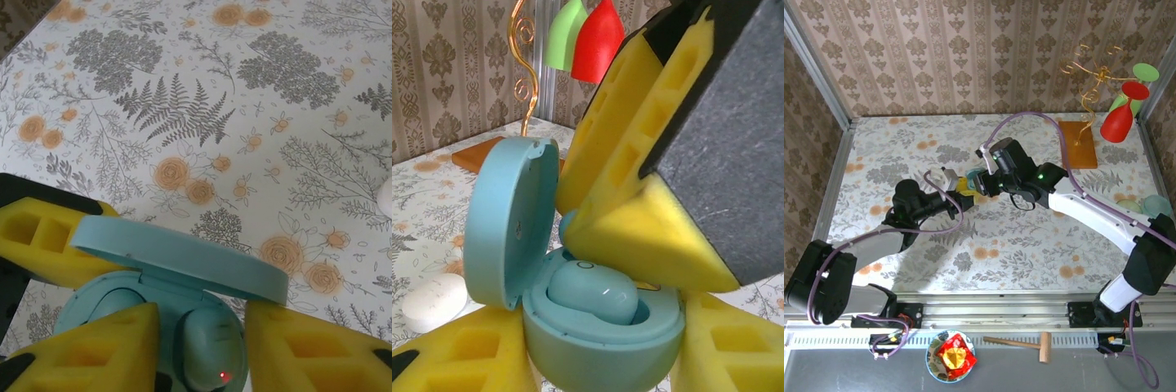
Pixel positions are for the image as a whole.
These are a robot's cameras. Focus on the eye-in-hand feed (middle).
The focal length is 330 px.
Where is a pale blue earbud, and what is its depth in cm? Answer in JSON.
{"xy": [592, 292], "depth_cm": 7.1}
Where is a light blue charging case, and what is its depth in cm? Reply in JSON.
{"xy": [605, 345], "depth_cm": 6.2}
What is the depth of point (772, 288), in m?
0.410
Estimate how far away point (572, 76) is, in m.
0.501
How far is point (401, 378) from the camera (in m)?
0.054
